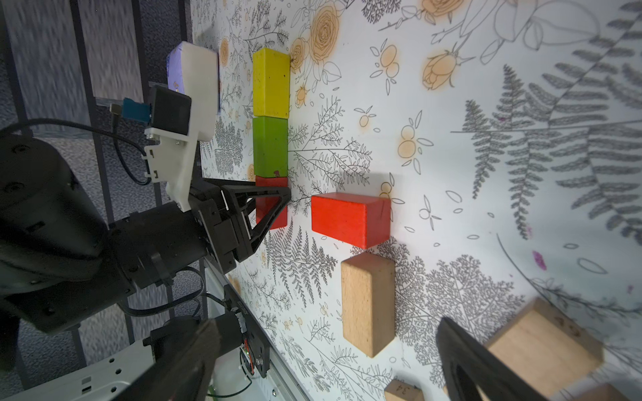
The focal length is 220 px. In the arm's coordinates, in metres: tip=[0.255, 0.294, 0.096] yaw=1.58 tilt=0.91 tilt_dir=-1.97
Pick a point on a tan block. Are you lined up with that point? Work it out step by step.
Tan block: at (366, 270)
Going straight down, the gripper lands at: (424, 270)
Gap right in the image ~ -0.026 m
Gap up in the image ~ -0.002 m
Image right, in the arm's axes = (cos(yaw), sin(yaw)) = (cos(1.58), sin(1.58)) = (-0.009, 1.000)
Image up, in the arm's axes = (-sin(yaw), cos(yaw)) = (-1.000, -0.009)
Move = gap right * image right + gap up * image up = -0.026 * (-0.009, 1.000) + (-0.002) * (-1.000, -0.009) = (0.002, -0.026) m
Goal = tip + move = (0.255, 0.294) + (0.002, -0.026) = (0.257, 0.268) m
Length of the move = sqrt(0.002**2 + (-0.026)**2) = 0.026 m
Lined up (within 0.02 m)? 0.026 >= 0.02, so no
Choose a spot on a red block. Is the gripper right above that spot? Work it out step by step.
Red block: at (351, 218)
Going straight down, the gripper lands at: (424, 270)
Gap right in the image ~ -0.039 m
Gap up in the image ~ 0.031 m
Image right, in the arm's axes = (cos(yaw), sin(yaw)) = (cos(1.58), sin(1.58)) = (-0.009, 1.000)
Image up, in the arm's axes = (-sin(yaw), cos(yaw)) = (-1.000, -0.009)
Move = gap right * image right + gap up * image up = -0.039 * (-0.009, 1.000) + 0.031 * (-1.000, -0.009) = (-0.031, -0.039) m
Goal = tip + move = (0.255, 0.294) + (-0.031, -0.039) = (0.224, 0.255) m
Length of the move = sqrt((-0.031)**2 + (-0.039)**2) = 0.050 m
Lined up (within 0.02 m)? 0.050 >= 0.02, so no
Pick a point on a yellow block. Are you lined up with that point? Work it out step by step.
Yellow block: at (271, 61)
Going straight down, the gripper lands at: (424, 270)
Gap right in the image ~ -0.156 m
Gap up in the image ~ 0.161 m
Image right, in the arm's axes = (cos(yaw), sin(yaw)) = (cos(1.58), sin(1.58)) = (-0.009, 1.000)
Image up, in the arm's axes = (-sin(yaw), cos(yaw)) = (-1.000, -0.009)
Move = gap right * image right + gap up * image up = -0.156 * (-0.009, 1.000) + 0.161 * (-1.000, -0.009) = (-0.160, -0.157) m
Goal = tip + move = (0.255, 0.294) + (-0.160, -0.157) = (0.095, 0.137) m
Length of the move = sqrt((-0.160)**2 + (-0.157)**2) = 0.224 m
Lined up (within 0.02 m)? 0.224 >= 0.02, so no
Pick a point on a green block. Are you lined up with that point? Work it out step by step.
Green block: at (271, 128)
Going straight down, the gripper lands at: (424, 270)
Gap right in the image ~ -0.164 m
Gap up in the image ~ 0.102 m
Image right, in the arm's axes = (cos(yaw), sin(yaw)) = (cos(1.58), sin(1.58)) = (-0.009, 1.000)
Image up, in the arm's axes = (-sin(yaw), cos(yaw)) = (-1.000, -0.009)
Move = gap right * image right + gap up * image up = -0.164 * (-0.009, 1.000) + 0.102 * (-1.000, -0.009) = (-0.101, -0.165) m
Goal = tip + move = (0.255, 0.294) + (-0.101, -0.165) = (0.154, 0.129) m
Length of the move = sqrt((-0.101)**2 + (-0.165)**2) = 0.193 m
Lined up (within 0.02 m)? 0.193 >= 0.02, so no
